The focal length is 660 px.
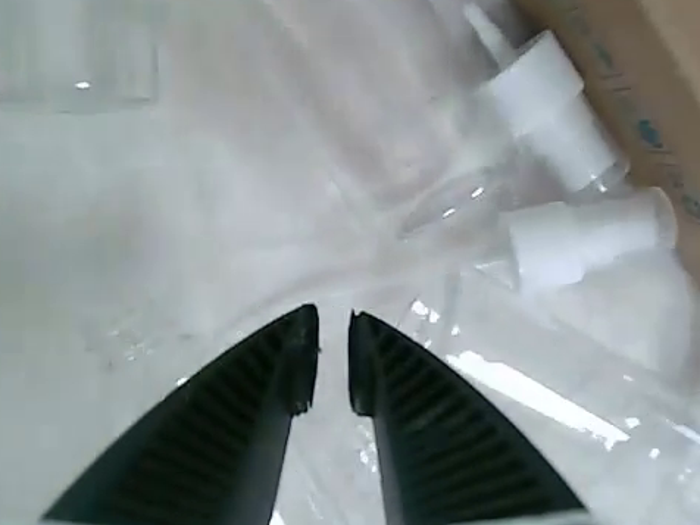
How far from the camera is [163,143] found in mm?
180

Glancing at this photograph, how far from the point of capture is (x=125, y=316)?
7.25 inches

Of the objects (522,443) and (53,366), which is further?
(53,366)

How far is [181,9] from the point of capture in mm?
177

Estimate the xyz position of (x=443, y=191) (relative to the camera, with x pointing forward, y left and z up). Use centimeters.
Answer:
(18.7, -2.6, 2.0)

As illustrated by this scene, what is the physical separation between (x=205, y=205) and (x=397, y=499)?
0.113m

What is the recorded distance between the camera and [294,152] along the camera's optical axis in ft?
0.600

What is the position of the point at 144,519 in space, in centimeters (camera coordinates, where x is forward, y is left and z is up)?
(8.3, 2.5, -3.2)

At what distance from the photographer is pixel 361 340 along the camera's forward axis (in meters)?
0.130

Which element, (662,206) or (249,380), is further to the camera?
(662,206)

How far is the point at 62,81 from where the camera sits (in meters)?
0.177

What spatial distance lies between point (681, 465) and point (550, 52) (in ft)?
0.427

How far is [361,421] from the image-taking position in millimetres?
192

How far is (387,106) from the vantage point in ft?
0.602

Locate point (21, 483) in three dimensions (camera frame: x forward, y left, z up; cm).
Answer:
(18.7, 9.1, -6.1)

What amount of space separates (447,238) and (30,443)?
0.129 meters

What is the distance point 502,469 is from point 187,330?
4.50 inches

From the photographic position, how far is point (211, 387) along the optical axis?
111 mm

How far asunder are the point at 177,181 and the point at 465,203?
80 millimetres

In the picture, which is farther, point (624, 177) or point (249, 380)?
point (624, 177)

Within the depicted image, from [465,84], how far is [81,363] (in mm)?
131
